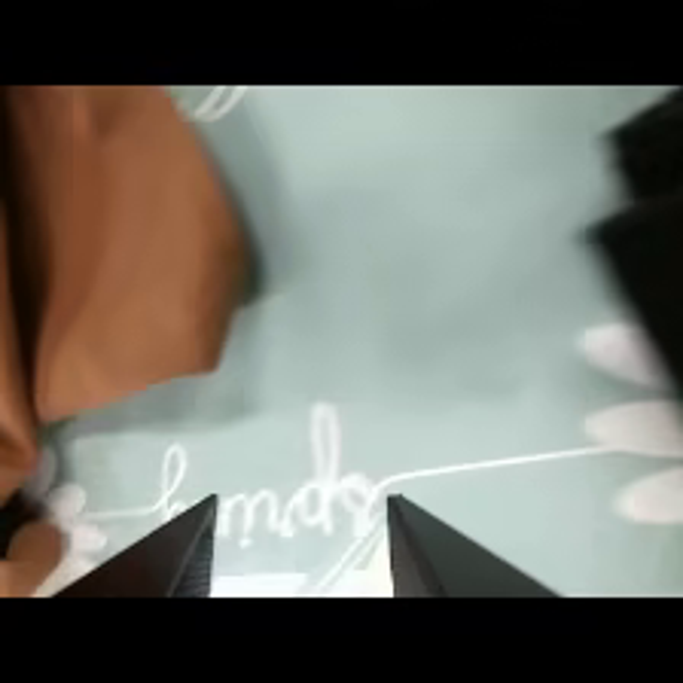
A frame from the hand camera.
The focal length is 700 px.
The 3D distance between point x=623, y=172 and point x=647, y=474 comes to 7 cm.
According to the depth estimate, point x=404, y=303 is 18 cm from the camera.
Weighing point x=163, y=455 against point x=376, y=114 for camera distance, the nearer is point x=376, y=114.
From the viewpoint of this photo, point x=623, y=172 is 14 cm away.
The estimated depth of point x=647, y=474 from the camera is 17 cm.
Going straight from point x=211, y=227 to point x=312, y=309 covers 4 cm.
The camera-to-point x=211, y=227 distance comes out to 19 cm.
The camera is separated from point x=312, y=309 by 20 cm.
